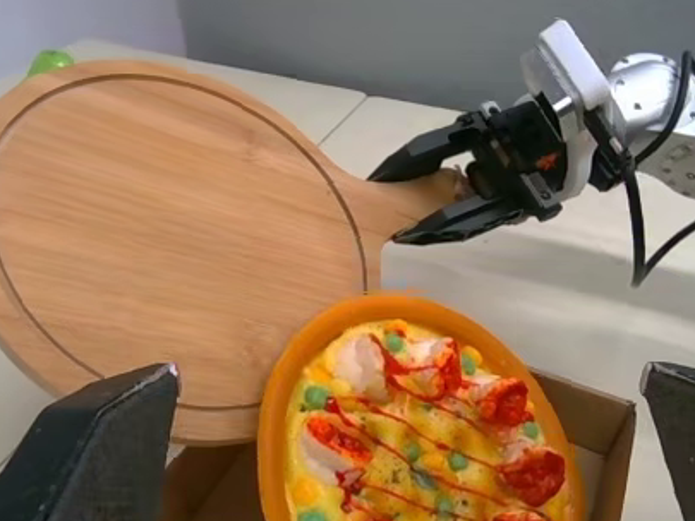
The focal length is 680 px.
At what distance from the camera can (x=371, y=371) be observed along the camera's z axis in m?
0.29

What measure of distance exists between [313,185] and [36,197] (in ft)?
0.45

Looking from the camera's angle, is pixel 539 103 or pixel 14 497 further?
pixel 539 103

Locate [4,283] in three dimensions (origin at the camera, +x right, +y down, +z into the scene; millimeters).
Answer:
(-124, 9, 244)

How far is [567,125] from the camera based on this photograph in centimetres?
34.1

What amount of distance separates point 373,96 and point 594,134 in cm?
53.4

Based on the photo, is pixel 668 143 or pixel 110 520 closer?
pixel 110 520

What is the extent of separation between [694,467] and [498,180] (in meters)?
0.30

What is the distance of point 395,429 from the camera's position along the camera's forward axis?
291 millimetres

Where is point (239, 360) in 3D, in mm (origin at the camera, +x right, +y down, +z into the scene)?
(-46, 43, 289)

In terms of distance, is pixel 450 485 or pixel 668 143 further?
pixel 668 143

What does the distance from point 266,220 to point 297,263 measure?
0.03 m

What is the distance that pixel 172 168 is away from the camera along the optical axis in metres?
0.32

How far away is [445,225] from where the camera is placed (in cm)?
37.8

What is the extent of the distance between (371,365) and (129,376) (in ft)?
0.68

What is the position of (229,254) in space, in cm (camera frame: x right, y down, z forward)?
(-5.4, -0.2, 31.2)

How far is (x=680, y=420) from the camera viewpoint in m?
0.09

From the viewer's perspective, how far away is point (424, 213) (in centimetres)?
38.5

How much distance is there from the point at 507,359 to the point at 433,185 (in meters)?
0.11

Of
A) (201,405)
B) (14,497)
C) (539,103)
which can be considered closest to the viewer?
(14,497)

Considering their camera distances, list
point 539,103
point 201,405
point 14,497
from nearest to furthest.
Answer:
point 14,497
point 201,405
point 539,103

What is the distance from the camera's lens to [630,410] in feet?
1.10

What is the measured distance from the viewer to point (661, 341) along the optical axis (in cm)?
43.7
